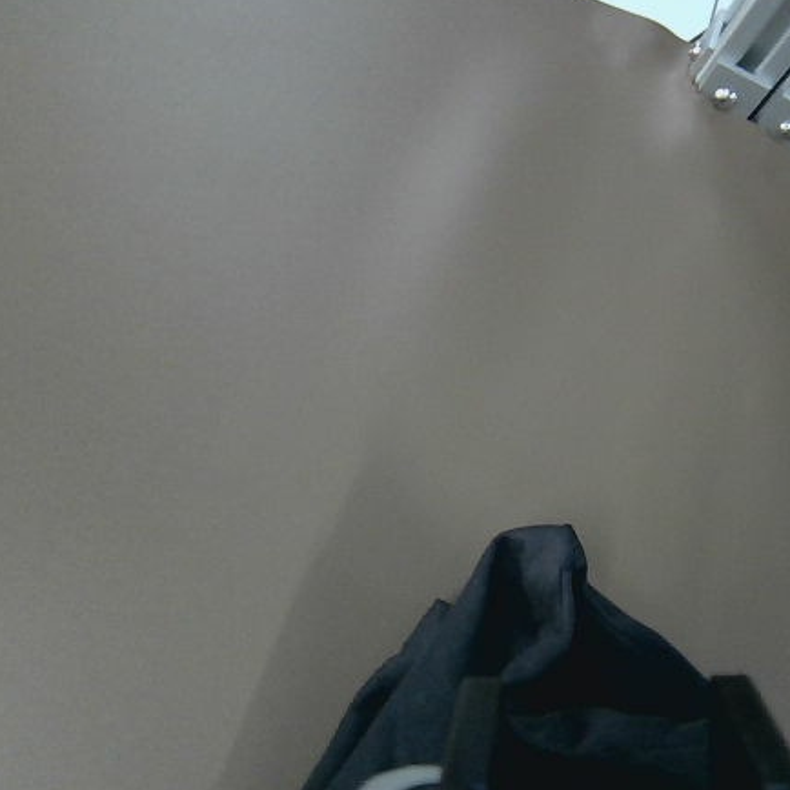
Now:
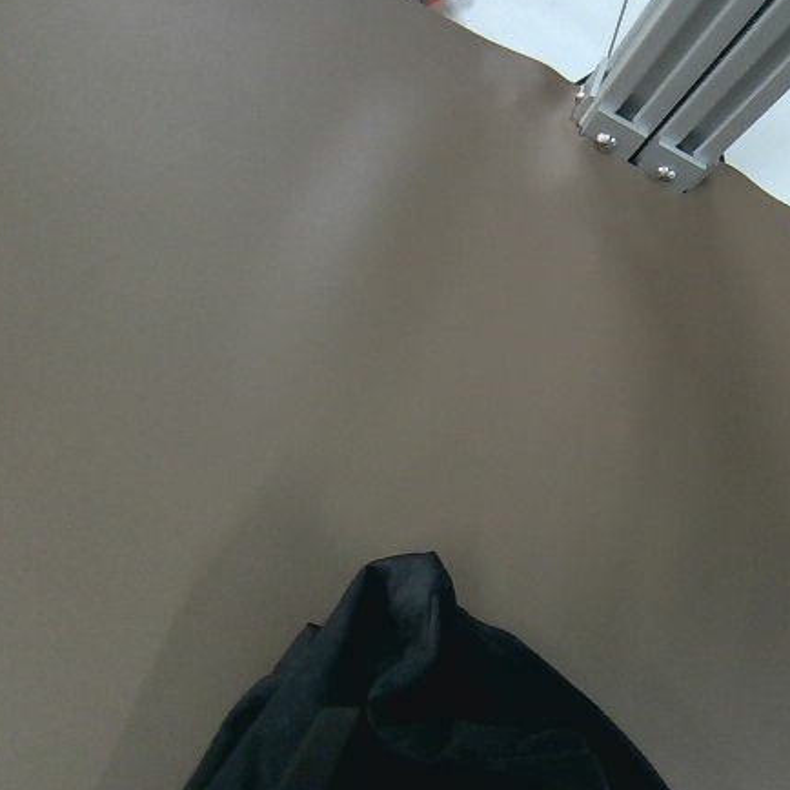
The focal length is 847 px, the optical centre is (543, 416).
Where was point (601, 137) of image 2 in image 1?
[720, 93]
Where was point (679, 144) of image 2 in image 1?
out of view
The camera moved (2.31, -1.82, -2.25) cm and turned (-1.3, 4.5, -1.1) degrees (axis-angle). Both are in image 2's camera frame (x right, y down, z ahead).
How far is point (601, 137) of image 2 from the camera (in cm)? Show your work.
Match in image 1: (720, 93)
Lens distortion: small
With the camera's turn undone = (720, 93) rotated by (1.3, -4.5, 1.1) degrees = (659, 78)
Parallax in y = 78 − 137 = -59 px
Pixels from centre = 78 − 416 = -338 px
Depth = (focal length × move down − pixels from centre × move ahead) ÷ parallax = (847 × (-1.82) − (-338) × (-2.25)) ÷ (-59) = (-1541.54 − 760.5) ÷ (-59) = -2302.04 ÷ (-59) = 39.0 cm
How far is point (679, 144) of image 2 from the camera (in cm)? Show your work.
Match in image 1: out of view, so can't triangulate
Estimated depth ≈ 39.3 cm
